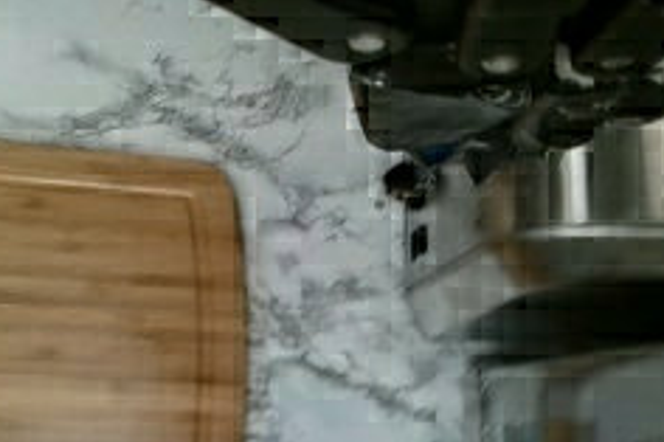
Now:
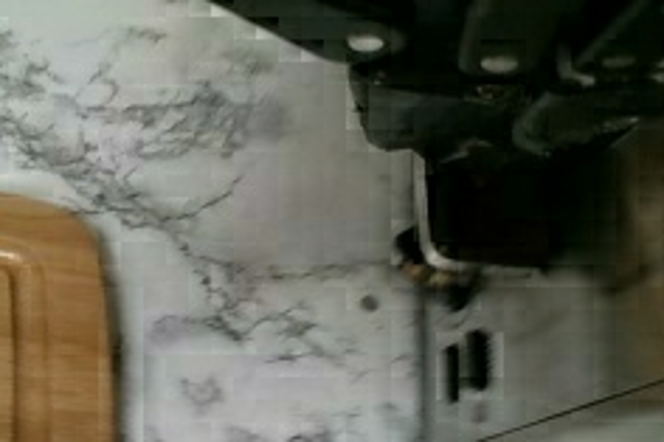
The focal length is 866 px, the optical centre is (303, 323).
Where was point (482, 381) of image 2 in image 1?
[424, 250]
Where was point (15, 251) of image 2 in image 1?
[188, 191]
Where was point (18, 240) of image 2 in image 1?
[189, 184]
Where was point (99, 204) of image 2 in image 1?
[227, 156]
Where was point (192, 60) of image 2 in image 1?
[272, 62]
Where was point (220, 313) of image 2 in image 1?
[295, 215]
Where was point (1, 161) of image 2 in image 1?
[173, 137]
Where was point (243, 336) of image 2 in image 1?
[308, 228]
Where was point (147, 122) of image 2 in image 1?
[250, 104]
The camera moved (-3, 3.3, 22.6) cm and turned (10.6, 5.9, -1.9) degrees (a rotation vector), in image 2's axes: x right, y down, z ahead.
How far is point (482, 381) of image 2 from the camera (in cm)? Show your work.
Match in image 1: (424, 250)
Lens distortion: small
Corrected for the turn = (424, 250) rotated by (-10.6, -5.9, 1.9) degrees = (334, 413)
Disparity in x = 334 − 482 = -148 px
Pixels from centre = 334 − 303 = 31 px
Depth = (focal length × move right − pixels from centre × move ahead) ÷ disparity = (866 × (-3) − 31 × 22.6) ÷ (-148) = (-2598 − 700.6) ÷ (-148) = -3298.6 ÷ (-148) = 22.3 cm
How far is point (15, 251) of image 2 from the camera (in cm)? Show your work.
Match in image 1: (188, 191)
Lens distortion: small
Corrected for the turn = (188, 191) rotated by (-10.6, -5.9, 1.9) degrees = (99, 346)
Disparity in y = 346 − 251 = 95 px
Pixels from centre = 346 − 323 = 23 px
Depth = (focal length × move down − pixels from centre × move ahead) ÷ disparity = (866 × 3.3 − 23 × 22.6) ÷ 95 = (2857.8 − 519.8) ÷ 95 = 2338 ÷ 95 = 24.6 cm
